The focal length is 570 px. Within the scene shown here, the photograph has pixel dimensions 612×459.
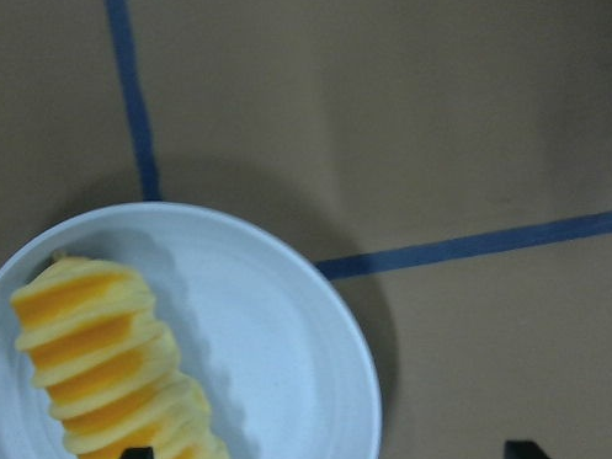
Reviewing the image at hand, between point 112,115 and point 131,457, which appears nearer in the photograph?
point 131,457

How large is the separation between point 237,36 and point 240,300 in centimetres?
12.2

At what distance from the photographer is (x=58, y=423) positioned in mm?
284

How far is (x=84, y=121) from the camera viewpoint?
26.7 centimetres

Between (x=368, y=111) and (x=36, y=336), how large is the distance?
17.4 centimetres

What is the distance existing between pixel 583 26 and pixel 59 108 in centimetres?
23.7

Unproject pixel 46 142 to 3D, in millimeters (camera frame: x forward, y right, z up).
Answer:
(269, -123, 42)

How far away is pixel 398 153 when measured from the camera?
264 mm

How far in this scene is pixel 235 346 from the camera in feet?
0.914

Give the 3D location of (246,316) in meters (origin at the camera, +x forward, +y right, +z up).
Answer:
(0.276, -0.029, -0.042)

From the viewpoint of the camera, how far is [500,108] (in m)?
0.260

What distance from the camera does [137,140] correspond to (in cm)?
26.7

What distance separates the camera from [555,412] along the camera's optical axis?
0.279 meters

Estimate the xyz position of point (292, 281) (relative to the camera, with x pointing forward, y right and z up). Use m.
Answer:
(0.260, -0.006, -0.024)

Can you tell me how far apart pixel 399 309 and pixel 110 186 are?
0.150 metres

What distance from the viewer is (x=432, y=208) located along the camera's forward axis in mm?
267

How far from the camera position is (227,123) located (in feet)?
0.868

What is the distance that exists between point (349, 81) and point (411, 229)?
7.3 centimetres

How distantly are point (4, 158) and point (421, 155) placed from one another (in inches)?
7.76

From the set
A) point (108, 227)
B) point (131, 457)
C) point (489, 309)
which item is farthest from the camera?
point (489, 309)

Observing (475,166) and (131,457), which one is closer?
(131,457)

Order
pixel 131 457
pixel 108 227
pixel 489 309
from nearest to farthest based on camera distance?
pixel 131 457 < pixel 108 227 < pixel 489 309
